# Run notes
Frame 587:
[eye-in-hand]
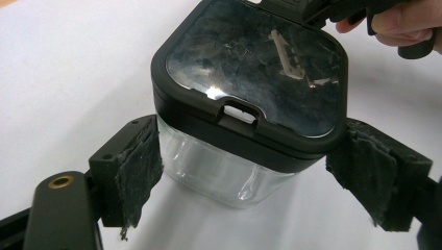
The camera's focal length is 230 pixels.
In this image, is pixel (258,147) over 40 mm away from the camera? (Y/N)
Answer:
Y
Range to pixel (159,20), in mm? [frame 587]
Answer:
232
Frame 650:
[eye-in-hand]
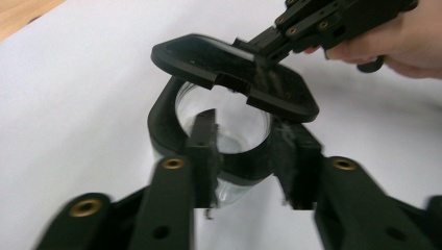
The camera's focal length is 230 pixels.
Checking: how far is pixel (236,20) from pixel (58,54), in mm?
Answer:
212
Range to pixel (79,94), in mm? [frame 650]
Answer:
207
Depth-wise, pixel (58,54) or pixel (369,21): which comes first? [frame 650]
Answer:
pixel (369,21)
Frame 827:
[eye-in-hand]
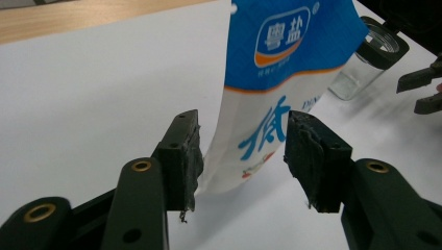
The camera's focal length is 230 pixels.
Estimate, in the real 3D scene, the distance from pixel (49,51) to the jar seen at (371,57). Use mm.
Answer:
365
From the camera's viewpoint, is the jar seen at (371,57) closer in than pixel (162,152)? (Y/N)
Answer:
N
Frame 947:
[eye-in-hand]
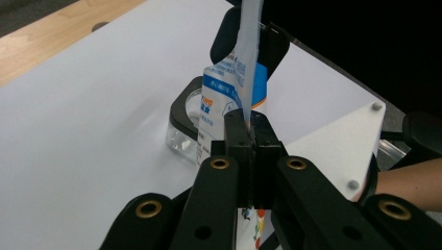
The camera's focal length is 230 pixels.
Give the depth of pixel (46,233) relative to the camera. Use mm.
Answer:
221
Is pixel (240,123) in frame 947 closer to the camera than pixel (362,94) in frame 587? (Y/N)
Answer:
Y
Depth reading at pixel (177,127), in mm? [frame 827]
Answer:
90
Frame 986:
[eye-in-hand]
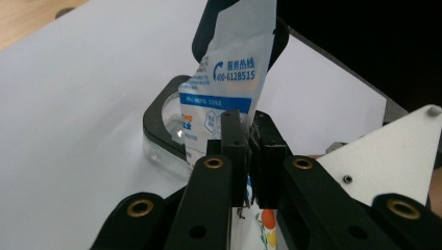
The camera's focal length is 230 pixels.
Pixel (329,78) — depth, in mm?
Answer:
414
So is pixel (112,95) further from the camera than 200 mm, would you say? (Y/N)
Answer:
Y
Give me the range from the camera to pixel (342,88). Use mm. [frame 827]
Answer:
314
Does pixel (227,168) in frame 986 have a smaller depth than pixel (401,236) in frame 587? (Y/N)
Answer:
Y
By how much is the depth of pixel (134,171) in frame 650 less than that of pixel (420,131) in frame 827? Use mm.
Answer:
155
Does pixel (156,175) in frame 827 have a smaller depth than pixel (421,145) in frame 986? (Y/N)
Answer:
Y
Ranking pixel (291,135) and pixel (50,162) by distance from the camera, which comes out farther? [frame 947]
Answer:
pixel (291,135)
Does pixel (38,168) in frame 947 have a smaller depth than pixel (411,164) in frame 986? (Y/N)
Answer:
N
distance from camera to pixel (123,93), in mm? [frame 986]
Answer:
282
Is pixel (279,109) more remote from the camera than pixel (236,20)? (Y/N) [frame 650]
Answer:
N
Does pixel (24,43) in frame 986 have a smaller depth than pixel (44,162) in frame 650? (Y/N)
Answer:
N
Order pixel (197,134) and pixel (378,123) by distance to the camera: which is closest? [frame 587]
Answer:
pixel (197,134)
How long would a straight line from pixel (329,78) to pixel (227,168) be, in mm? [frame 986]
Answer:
409
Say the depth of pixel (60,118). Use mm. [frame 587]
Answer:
153
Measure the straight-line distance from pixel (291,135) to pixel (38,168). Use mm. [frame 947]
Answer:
336
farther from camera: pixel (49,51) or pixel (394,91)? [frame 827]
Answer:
pixel (394,91)
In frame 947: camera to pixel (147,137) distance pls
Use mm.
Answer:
297
